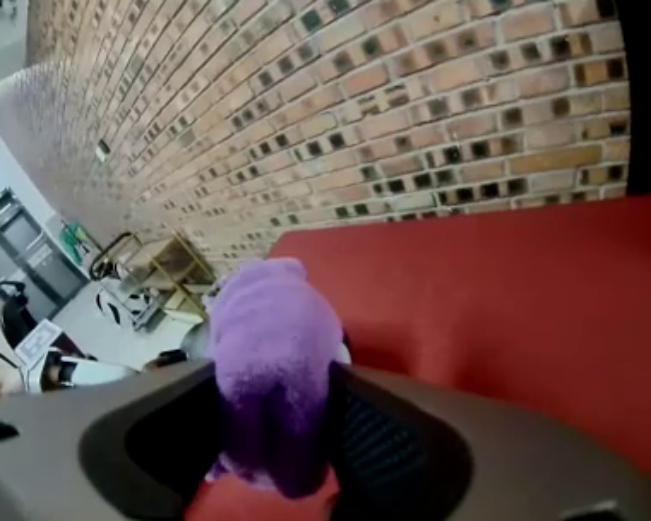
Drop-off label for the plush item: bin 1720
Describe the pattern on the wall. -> The wall has rows of tan and reddish bricks with small dark squares scattered among them.
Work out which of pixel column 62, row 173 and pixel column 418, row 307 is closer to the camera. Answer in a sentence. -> Of pixel column 62, row 173 and pixel column 418, row 307, the camera is closer to pixel column 418, row 307.
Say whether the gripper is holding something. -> Yes, the gripper has a soft item between its jaws.
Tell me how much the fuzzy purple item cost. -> I can't tell its price from the photo.
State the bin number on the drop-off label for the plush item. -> Bin 1720
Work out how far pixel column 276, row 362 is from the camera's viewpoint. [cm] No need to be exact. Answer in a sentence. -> Pixel column 276, row 362 appears at a camera distance of 8 cm.
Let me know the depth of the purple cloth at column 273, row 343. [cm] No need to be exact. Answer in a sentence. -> The range from the camera to the purple cloth at column 273, row 343 is 9 cm.
